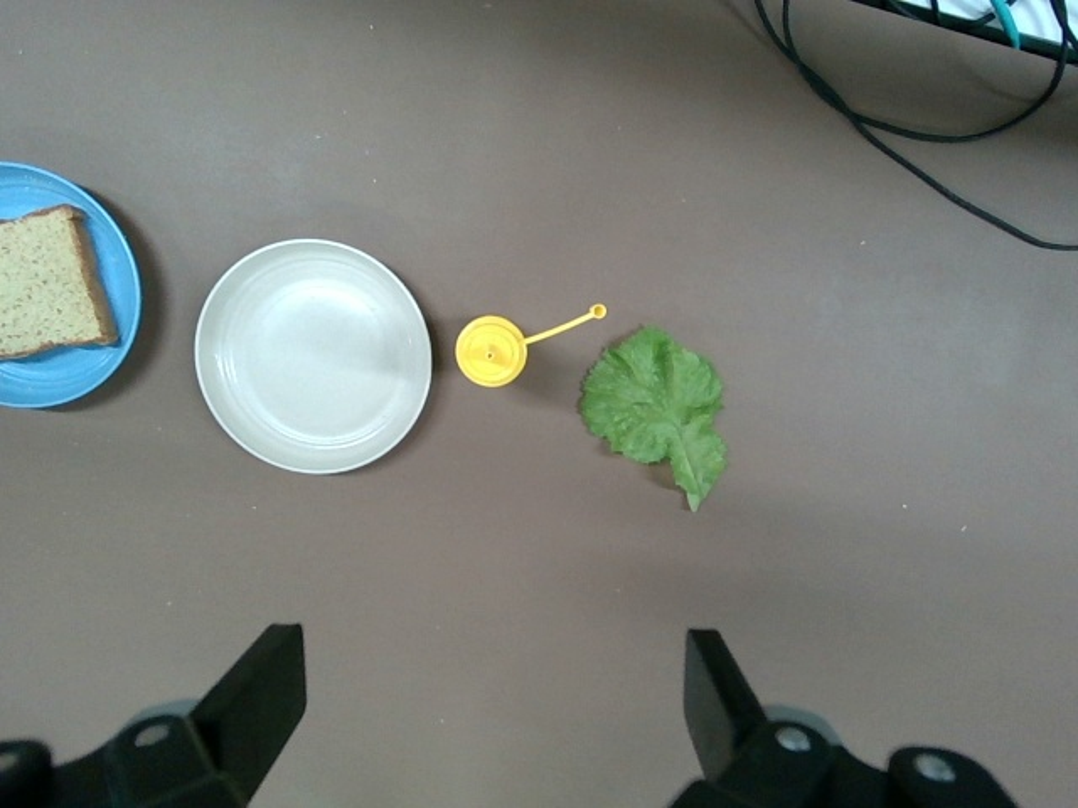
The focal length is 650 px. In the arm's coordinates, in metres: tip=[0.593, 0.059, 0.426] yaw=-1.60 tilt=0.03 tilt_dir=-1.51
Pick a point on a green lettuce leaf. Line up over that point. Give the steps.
Green lettuce leaf: at (652, 394)
Where the gripper would land: (510, 419)
Gap right in the picture ≈ 0.125 m
Gap up in the picture ≈ 0.022 m
Picture right, in the arm's axes = (cos(yaw), sin(yaw)) = (cos(-1.60), sin(-1.60)) = (-0.029, -1.000)
Picture up, in the arm's axes = (-sin(yaw), cos(yaw)) = (1.000, -0.029)
Move = gap right × picture right + gap up × picture up = 0.125 × (-0.029, -1.000) + 0.022 × (1.000, -0.029) = (0.018, -0.126) m
Goal = tip + move = (0.593, 0.059) + (0.018, -0.126) = (0.611, -0.067) m
Distance to move = √(0.018² + (-0.126)²) = 0.127 m
Lined up to begin with (within 0.02 m)? 0.127 ≥ 0.02, so no
